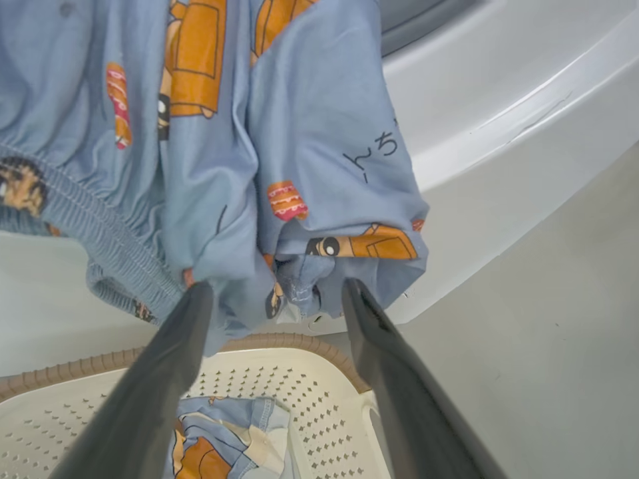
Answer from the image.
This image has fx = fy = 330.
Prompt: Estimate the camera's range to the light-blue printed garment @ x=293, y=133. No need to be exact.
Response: About 4 in.

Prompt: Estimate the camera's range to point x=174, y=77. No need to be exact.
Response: About 4 in.

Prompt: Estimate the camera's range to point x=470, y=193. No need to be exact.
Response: About 9 in.

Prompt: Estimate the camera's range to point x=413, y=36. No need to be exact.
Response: About 5 in.

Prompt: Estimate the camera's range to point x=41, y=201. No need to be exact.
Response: About 3 in.

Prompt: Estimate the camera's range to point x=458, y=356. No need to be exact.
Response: About 18 in.

